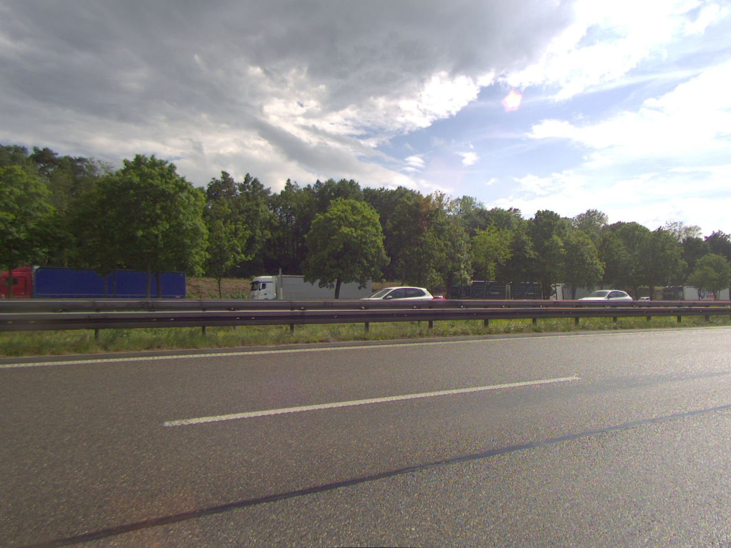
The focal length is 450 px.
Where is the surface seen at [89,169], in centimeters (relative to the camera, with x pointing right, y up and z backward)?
(-3863, 1403, -6406)

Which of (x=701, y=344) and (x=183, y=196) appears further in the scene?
(x=183, y=196)

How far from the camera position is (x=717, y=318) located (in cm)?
1780

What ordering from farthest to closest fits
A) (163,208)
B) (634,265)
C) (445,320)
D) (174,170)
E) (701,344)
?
(634,265) > (174,170) > (163,208) > (445,320) > (701,344)

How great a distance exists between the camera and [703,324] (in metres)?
15.5

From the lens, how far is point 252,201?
78.3m

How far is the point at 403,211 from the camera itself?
48.6 meters

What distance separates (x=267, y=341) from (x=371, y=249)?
34248 mm

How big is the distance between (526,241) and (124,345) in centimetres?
5259

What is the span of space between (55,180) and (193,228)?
109 feet

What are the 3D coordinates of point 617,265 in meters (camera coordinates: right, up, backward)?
(39.16, 1.30, -69.16)

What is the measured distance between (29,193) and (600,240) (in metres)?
66.5

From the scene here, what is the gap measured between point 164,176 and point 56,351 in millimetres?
28216

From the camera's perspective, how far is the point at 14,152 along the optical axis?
7343cm

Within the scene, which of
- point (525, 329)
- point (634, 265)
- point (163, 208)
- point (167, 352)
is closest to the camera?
point (167, 352)

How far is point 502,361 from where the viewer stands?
7.93 meters

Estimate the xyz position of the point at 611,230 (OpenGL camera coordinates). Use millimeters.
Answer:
(35580, 5962, -64207)

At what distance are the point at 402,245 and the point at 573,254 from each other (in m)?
22.0

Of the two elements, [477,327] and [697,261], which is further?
[697,261]

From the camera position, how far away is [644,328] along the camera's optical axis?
14.2 m

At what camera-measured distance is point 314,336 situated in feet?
33.9

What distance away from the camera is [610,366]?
7.67m

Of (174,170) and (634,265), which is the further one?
(634,265)
